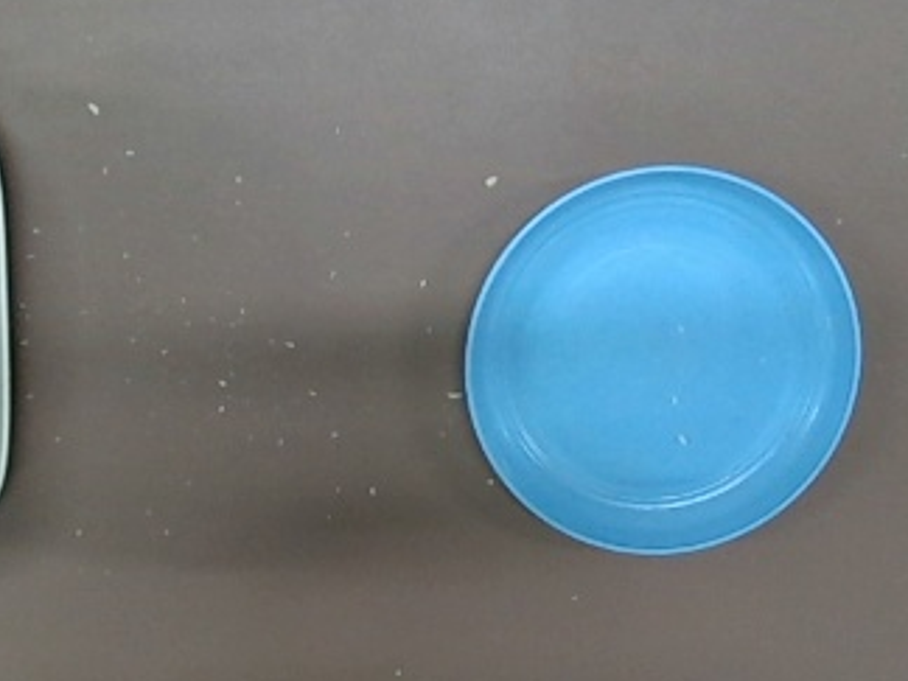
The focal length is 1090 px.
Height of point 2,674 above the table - 0.0 cm.
